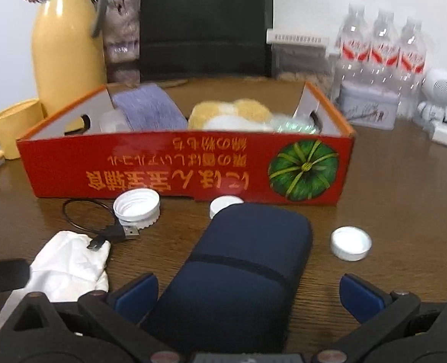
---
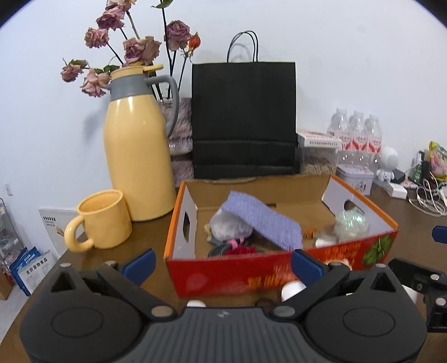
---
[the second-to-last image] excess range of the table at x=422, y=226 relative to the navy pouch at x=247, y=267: 7 cm
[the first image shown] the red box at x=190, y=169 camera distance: 24 cm
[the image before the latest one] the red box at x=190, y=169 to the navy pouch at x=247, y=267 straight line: 11 cm
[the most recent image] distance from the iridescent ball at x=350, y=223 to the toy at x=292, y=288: 15 cm
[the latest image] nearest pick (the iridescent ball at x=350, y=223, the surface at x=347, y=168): the iridescent ball at x=350, y=223
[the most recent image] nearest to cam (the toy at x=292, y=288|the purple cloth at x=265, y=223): the toy
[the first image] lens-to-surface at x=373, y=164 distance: 32 cm
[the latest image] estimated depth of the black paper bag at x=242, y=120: 47 cm
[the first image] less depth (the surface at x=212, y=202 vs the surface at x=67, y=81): the surface at x=212, y=202
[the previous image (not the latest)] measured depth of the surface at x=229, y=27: 46 cm
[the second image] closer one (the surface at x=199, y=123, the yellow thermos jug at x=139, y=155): the yellow thermos jug at x=139, y=155
